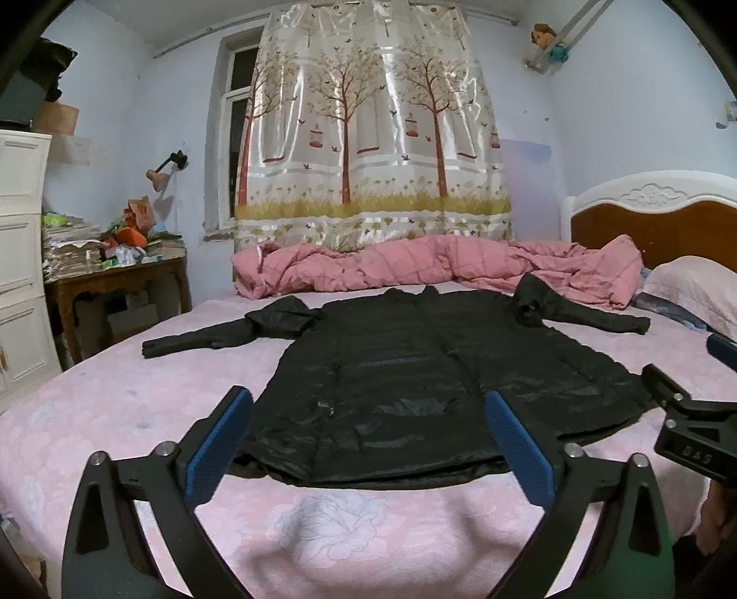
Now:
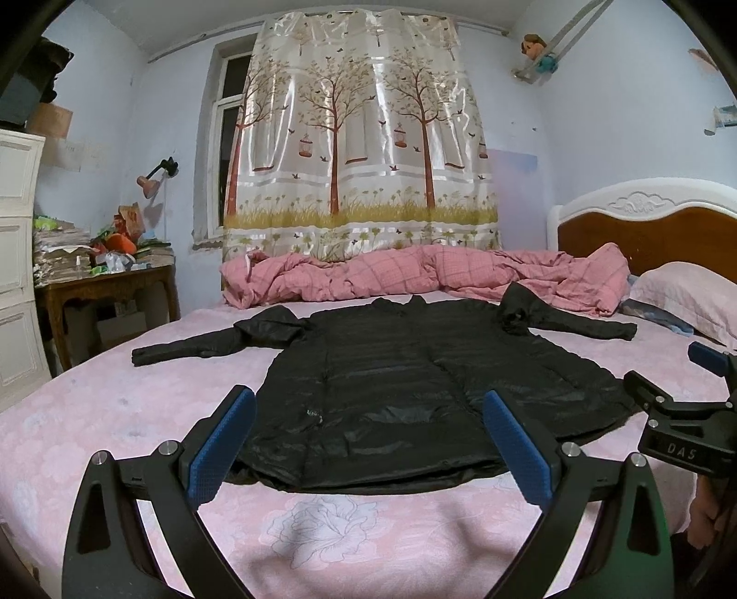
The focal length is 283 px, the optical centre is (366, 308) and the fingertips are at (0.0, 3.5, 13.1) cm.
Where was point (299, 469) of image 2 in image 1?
[309, 463]
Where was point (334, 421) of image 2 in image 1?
[346, 413]
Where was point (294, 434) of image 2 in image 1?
[304, 426]
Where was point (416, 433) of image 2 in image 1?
[429, 426]
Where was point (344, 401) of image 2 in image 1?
[355, 392]
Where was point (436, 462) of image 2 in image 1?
[449, 457]
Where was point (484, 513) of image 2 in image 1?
[496, 510]
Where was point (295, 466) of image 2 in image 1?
[305, 459]
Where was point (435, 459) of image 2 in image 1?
[449, 454]
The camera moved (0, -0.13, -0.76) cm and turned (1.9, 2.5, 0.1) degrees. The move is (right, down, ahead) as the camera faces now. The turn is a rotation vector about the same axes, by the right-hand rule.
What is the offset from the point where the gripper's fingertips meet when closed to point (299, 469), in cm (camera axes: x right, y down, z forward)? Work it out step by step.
In image 1: (309, 463)
Lens distortion: too large to triangulate
Depth by eye ≈ 21.9 cm
Right of the camera ≈ -6.0 cm
Down from the camera ≈ 14.5 cm
Offset = (right, down, depth) − fingertips = (-6.0, 14.5, 21.9) − (0.0, 3.5, 13.1) = (-6.0, 11.0, 8.8) cm
Would closing now pinch that exact spot? no
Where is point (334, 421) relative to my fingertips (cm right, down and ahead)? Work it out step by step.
In image 1: (346, 413)
Lens distortion: small
Corrected for the turn = (346, 413) rotated by (-1.9, -2.5, -0.1) degrees = (333, 424)
Parallax in y = 424 − 421 = 3 px, too small to triangulate
Depth by eye ≈ 30.3 cm
Right of the camera ≈ -3.6 cm
Down from the camera ≈ 12.9 cm
Offset = (right, down, depth) − fingertips = (-3.6, 12.9, 30.3) − (0.0, 3.5, 13.1) = (-3.6, 9.4, 17.2) cm
Would closing now pinch that exact spot? no
